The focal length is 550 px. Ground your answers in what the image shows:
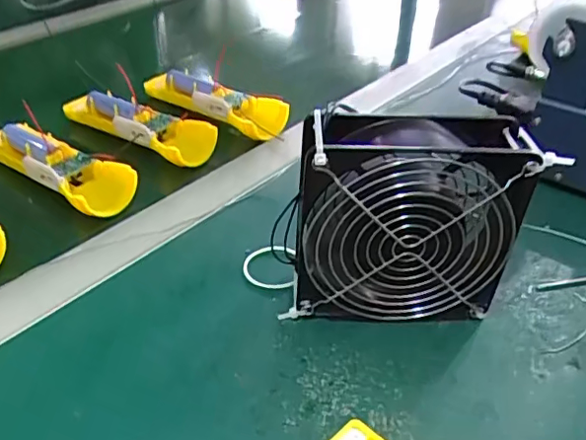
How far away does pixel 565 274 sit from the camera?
377mm

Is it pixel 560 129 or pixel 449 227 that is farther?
pixel 560 129

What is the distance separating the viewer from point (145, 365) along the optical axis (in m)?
0.316

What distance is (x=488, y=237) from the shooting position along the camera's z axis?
0.303m

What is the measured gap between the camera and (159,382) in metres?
0.310

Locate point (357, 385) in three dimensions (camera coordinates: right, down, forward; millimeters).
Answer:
(36, 92, 307)

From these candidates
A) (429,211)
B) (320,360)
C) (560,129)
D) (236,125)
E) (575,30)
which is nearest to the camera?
(429,211)

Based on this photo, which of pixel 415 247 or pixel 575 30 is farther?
pixel 575 30

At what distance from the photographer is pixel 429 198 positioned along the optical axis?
11.19 inches

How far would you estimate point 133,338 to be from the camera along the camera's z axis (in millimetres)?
327

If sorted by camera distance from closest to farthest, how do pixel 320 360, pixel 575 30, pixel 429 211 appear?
pixel 429 211, pixel 320 360, pixel 575 30

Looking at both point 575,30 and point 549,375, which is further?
point 575,30

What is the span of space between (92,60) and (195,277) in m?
0.713

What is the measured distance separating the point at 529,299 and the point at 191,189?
0.849 feet

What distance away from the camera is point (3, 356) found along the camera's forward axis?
31.1 cm

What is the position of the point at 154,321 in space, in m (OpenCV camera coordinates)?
(-0.086, 0.063, 0.340)

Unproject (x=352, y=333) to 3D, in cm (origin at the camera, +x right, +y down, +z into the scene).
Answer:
(3.7, 7.0, 33.7)

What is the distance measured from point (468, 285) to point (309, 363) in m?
0.104

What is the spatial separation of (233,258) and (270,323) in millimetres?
63

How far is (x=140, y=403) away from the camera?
30.0 centimetres

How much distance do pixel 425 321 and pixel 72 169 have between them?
0.948 feet

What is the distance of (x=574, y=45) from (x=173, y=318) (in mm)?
331

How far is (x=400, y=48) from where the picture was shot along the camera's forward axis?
684 mm
